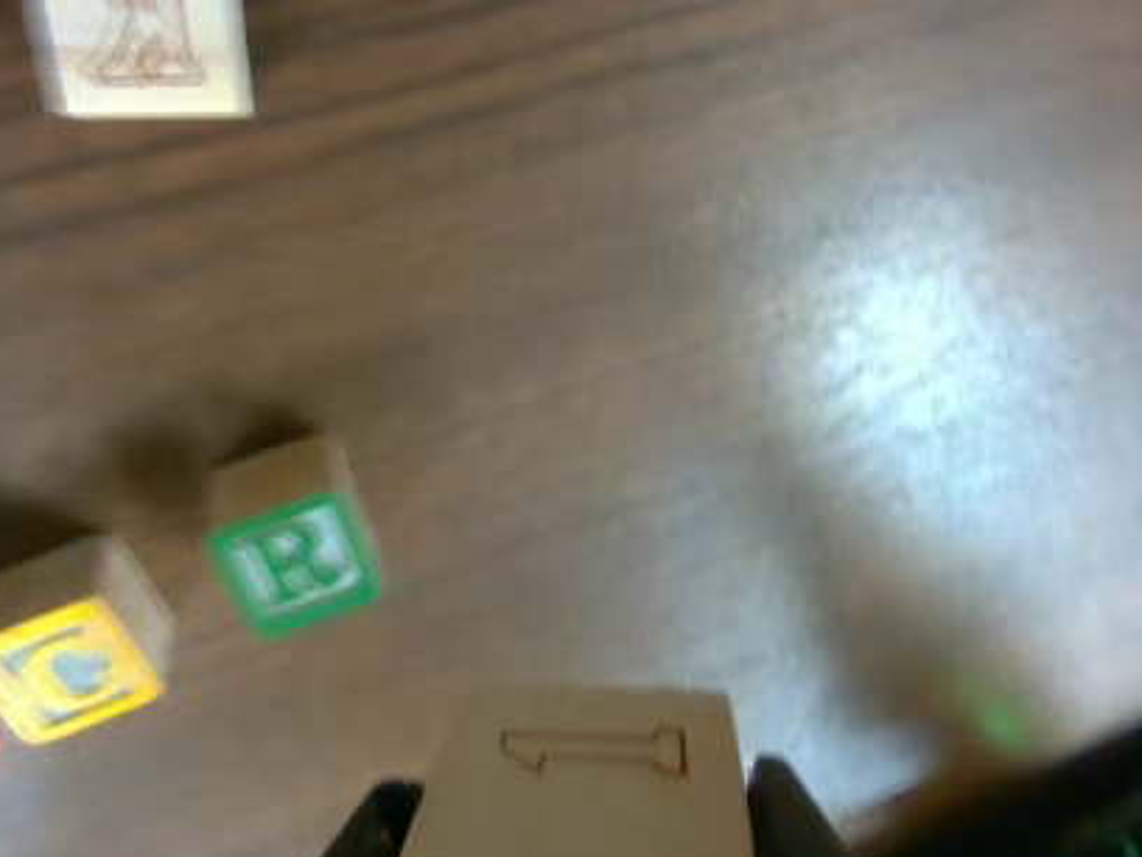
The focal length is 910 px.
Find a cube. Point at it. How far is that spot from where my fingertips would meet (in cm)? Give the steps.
Where the fingertips would meet: at (551, 827), depth ≈ 9.5 cm
Cube: at (295, 558), depth ≈ 19.5 cm
Forward = object depth − fingertip depth = 19.5 − 9.5 = 10.0 cm
Right of the fingertips ≈ -5.6 cm
Down from the fingertips ≈ -2.2 cm
Total distance = √(forward² + right² + down²) = √(10.0² + (-5.6)² + (-2.2)²) = 11.7 cm
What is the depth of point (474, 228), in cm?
20.3
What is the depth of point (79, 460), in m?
0.203
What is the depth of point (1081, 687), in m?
0.348
